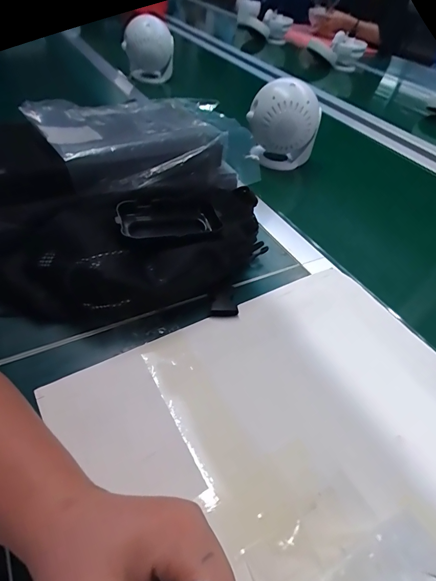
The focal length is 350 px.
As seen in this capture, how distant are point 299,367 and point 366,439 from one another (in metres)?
0.080

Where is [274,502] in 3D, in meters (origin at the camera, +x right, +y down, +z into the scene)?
(0.040, 0.150, 0.248)

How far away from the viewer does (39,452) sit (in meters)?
0.202

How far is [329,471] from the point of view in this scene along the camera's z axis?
10.70 inches

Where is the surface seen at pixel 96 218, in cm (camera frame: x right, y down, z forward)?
(-14.2, -8.4, 41.0)

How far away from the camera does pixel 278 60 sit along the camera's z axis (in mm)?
1392

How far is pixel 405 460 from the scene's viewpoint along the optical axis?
281 mm

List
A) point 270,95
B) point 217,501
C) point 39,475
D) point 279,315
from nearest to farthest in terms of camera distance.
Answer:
point 39,475 → point 217,501 → point 279,315 → point 270,95

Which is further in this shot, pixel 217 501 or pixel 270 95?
pixel 270 95

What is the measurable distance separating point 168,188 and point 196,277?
12.0 centimetres

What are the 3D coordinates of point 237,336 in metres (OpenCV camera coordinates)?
(0.019, 0.046, 0.346)

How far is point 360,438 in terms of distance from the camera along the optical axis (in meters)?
0.293

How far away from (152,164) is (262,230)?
15.4 centimetres

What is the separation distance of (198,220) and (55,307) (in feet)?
0.576

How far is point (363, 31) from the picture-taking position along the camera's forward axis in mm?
1358

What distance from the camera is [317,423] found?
0.301 meters

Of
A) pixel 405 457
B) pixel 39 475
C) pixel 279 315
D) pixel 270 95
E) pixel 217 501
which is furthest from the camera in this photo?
pixel 270 95

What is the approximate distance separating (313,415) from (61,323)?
242 mm

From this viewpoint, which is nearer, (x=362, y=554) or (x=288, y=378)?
(x=362, y=554)

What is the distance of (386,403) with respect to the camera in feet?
1.032

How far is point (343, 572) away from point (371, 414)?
0.137 metres

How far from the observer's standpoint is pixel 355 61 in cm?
117.8

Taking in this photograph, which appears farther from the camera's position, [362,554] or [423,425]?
[423,425]
